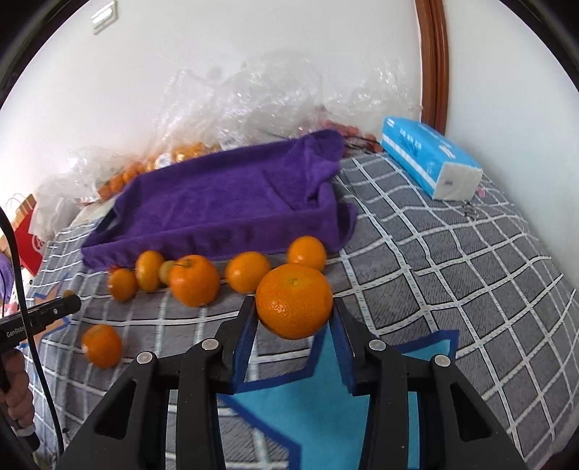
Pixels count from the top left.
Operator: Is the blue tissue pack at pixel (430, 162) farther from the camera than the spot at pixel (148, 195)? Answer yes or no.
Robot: No.
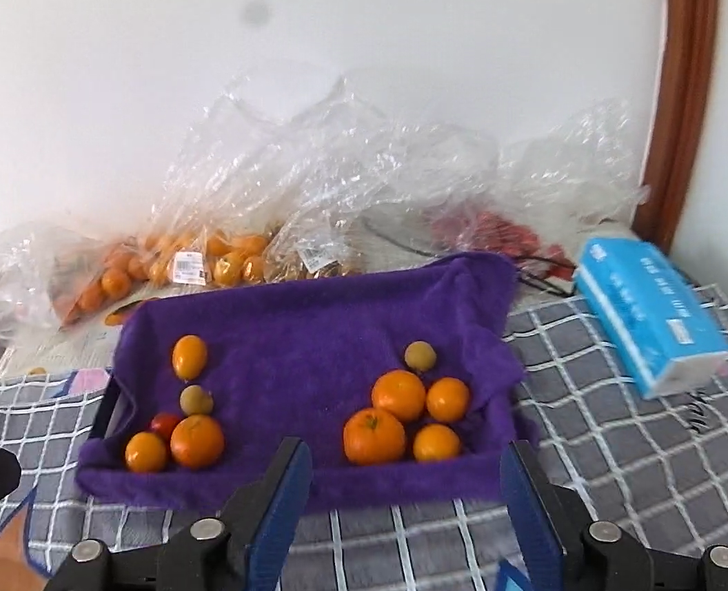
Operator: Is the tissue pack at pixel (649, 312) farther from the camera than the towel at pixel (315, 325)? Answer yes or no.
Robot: No.
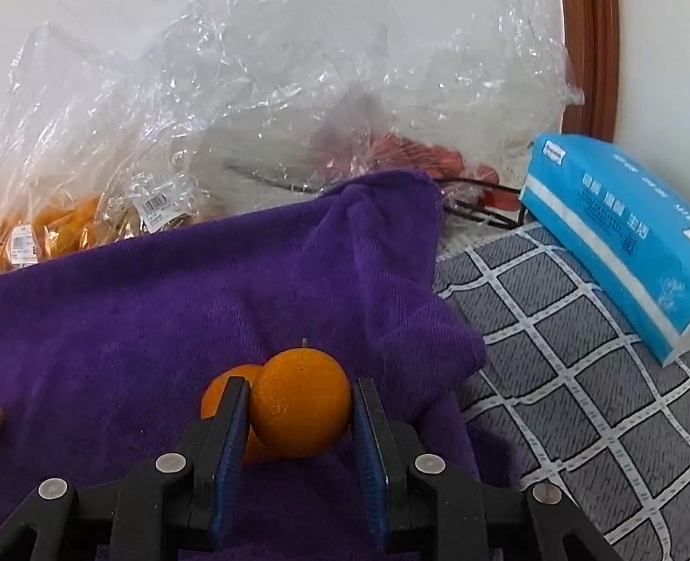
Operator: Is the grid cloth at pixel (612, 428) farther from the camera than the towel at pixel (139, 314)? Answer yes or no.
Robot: No.
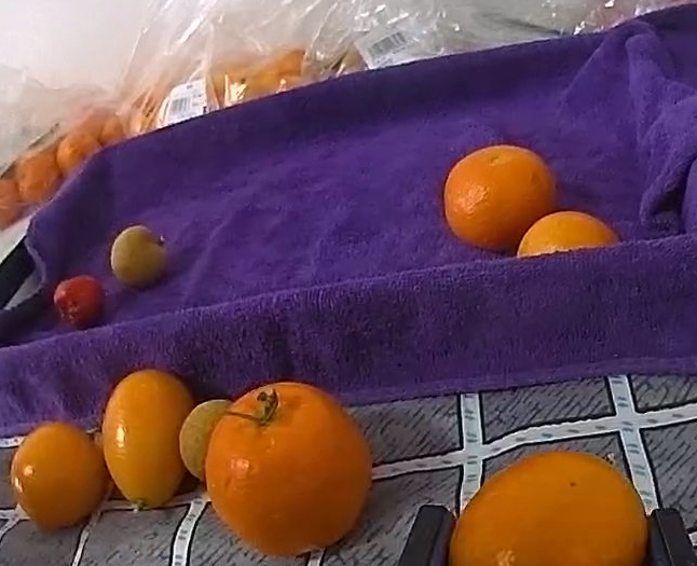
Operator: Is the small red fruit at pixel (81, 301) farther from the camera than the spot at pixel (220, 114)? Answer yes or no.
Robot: No.
